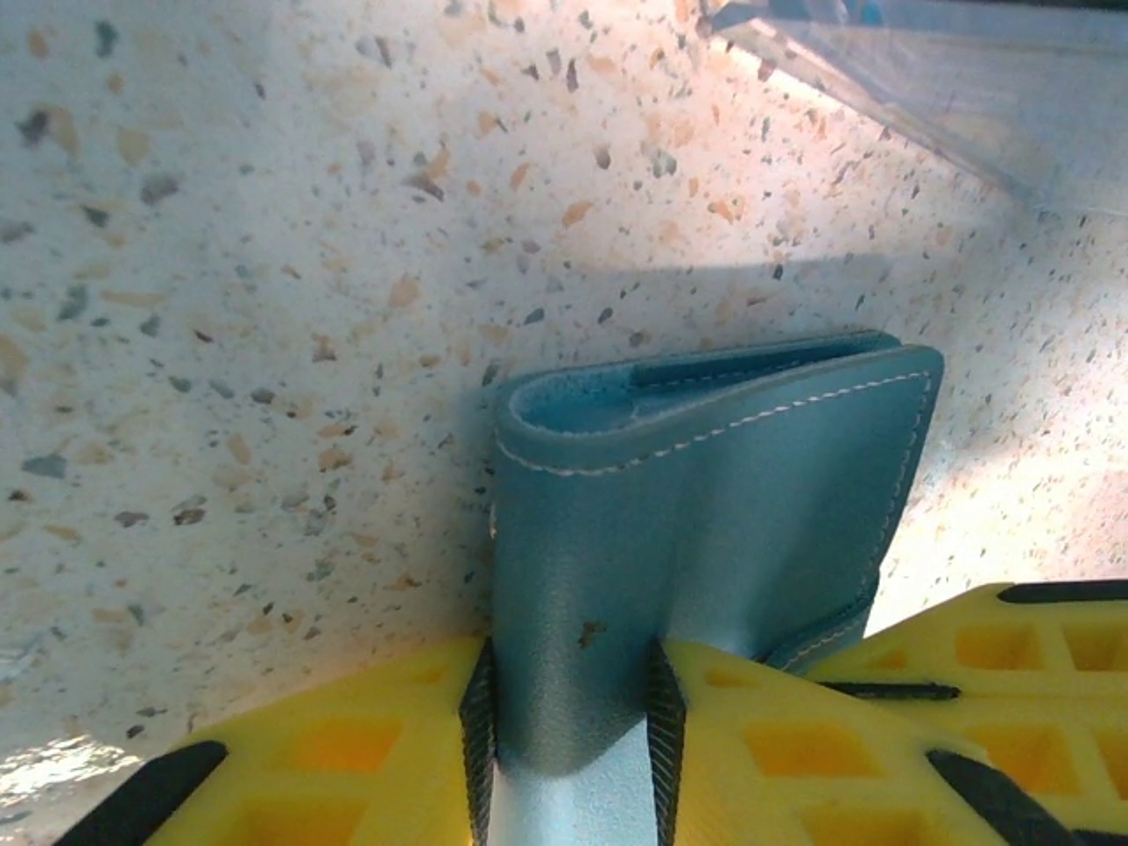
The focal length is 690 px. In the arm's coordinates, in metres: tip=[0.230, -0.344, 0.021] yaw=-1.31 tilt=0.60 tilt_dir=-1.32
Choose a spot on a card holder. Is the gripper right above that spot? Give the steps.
Card holder: pixel (705, 478)
Going straight down, the gripper lands at: (573, 674)
Gap right in the picture ≈ 0.013 m
Gap up in the picture ≈ 0.031 m
Picture right, in the arm's axes = (cos(yaw), sin(yaw)) = (cos(-1.31), sin(-1.31)) = (0.258, -0.966)
Picture up, in the arm's axes = (-sin(yaw), cos(yaw)) = (0.966, 0.258)
Move = gap right × picture right + gap up × picture up = 0.013 × (0.258, -0.966) + 0.031 × (0.966, 0.258) = (0.033, -0.005) m
New position = tip + move = (0.230, -0.344) + (0.033, -0.005) = (0.263, -0.349) m
Length of the move = √(0.033² + (-0.005)²) = 0.033 m
Lined up (within 0.02 m)? 0.033 ≥ 0.02, so no
